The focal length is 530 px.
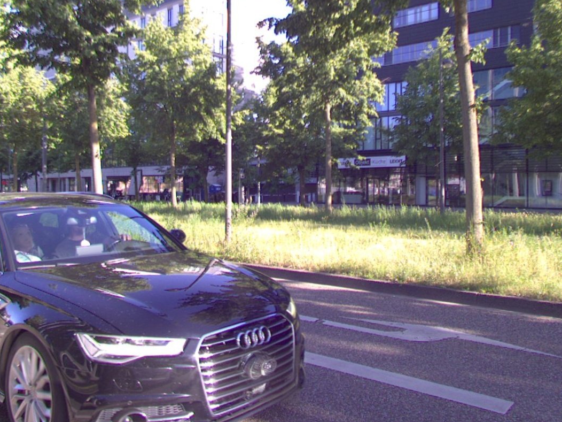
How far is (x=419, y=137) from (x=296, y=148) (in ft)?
30.5

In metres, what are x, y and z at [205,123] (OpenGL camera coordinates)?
(-4.09, 4.63, -28.62)

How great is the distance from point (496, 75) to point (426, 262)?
41.2 m

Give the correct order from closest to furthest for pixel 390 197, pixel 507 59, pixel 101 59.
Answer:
1. pixel 101 59
2. pixel 507 59
3. pixel 390 197

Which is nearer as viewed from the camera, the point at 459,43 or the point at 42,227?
the point at 42,227

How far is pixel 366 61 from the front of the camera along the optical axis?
867 inches

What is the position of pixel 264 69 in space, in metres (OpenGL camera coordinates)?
(-0.79, 6.28, -24.09)

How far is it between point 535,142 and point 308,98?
9.33 meters

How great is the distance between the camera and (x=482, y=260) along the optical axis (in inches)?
310

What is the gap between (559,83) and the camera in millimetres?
16674

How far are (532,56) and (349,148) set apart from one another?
20.1 m

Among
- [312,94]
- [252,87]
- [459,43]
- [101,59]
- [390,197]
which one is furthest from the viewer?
[252,87]

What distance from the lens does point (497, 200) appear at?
151 feet

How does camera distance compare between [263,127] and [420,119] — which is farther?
[263,127]

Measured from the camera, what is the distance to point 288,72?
2249cm

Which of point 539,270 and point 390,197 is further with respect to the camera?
point 390,197

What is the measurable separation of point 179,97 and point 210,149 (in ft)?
42.7

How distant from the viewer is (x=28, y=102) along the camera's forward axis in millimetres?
40294

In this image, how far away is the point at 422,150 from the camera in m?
30.9

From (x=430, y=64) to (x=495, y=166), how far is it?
1441 centimetres

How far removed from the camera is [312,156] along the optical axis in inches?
1404

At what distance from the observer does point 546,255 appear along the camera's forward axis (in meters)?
8.39

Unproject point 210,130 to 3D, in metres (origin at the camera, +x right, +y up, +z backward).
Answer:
(-4.16, 4.59, -30.85)
